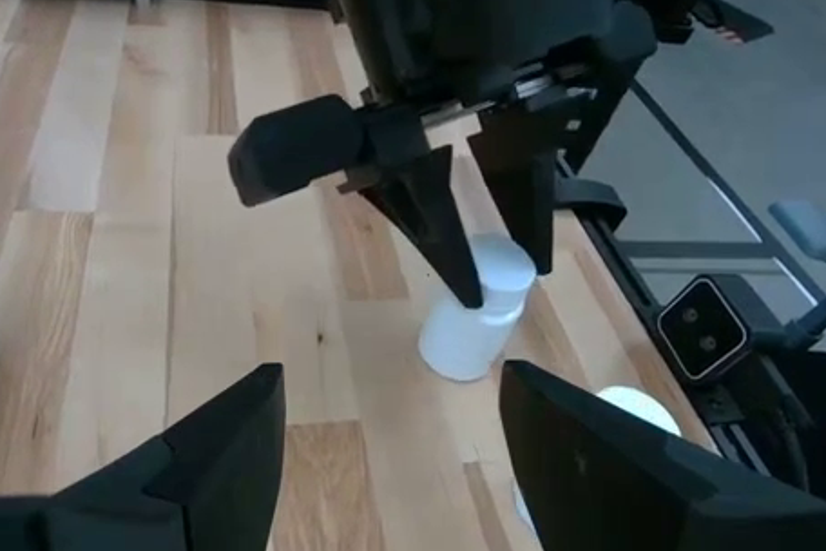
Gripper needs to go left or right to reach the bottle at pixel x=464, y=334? Right.
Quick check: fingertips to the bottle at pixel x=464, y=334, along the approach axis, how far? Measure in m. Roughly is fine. About 0.16 m.
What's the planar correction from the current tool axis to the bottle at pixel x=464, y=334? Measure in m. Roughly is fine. Right: 0.05 m, down: 0.06 m.
